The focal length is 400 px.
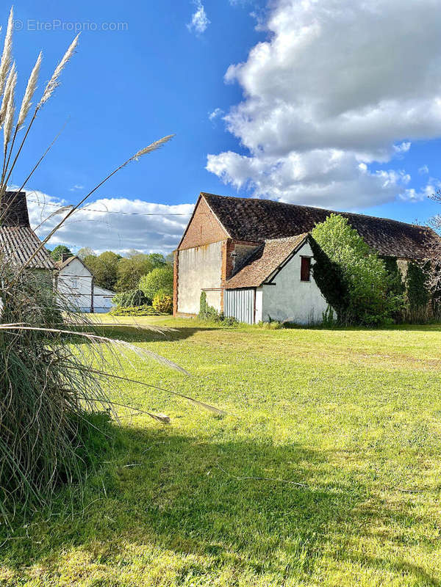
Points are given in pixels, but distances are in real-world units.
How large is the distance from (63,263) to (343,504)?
3209 mm

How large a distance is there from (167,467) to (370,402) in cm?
352

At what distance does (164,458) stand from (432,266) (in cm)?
2714

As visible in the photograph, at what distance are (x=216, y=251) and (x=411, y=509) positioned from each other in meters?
22.1

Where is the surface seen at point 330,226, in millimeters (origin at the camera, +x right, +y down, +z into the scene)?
(6043, -3698, 22188)

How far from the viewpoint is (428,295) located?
28.2m

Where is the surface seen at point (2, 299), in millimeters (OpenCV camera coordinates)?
(-1490, 38, 2758)

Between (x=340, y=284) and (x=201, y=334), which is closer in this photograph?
(x=201, y=334)

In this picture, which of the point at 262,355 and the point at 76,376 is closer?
the point at 76,376

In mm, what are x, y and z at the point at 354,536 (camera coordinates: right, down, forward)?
(821, 1488, 2471)

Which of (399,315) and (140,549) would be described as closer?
(140,549)

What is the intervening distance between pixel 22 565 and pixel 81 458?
0.93 meters

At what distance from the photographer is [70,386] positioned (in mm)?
3045

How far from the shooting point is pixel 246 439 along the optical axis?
159 inches

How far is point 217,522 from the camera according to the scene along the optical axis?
254cm

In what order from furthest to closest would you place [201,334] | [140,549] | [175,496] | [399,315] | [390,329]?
[399,315] > [390,329] > [201,334] > [175,496] > [140,549]

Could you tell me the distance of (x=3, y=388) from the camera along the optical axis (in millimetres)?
2545

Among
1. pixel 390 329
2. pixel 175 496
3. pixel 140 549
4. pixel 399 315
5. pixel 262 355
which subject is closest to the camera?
pixel 140 549

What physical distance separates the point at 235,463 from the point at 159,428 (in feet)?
3.89

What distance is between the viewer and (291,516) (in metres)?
2.66

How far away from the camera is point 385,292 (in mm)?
23953

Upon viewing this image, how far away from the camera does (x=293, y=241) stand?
21.0m

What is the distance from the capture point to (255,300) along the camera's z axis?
2061cm
